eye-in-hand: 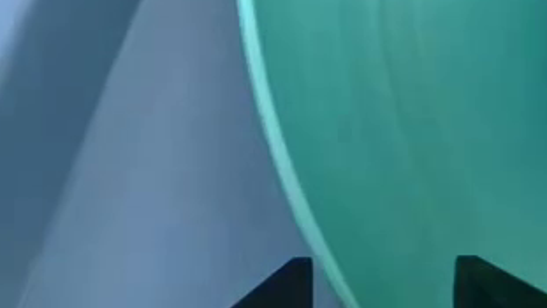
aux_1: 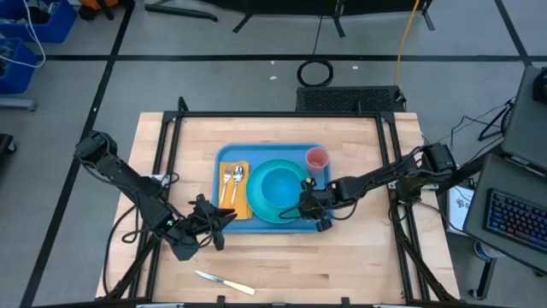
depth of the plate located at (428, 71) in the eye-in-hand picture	12.2 centimeters
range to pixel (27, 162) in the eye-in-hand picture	11.7 centimeters
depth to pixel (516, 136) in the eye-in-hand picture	12.2 centimeters
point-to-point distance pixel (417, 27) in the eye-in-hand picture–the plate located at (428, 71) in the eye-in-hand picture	1.0 centimeters
